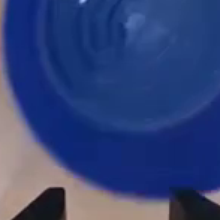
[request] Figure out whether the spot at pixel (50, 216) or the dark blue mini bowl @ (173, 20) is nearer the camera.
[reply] the spot at pixel (50, 216)
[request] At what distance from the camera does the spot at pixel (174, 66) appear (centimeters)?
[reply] 21.6 cm
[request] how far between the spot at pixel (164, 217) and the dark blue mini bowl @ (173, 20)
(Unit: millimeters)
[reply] 93 mm
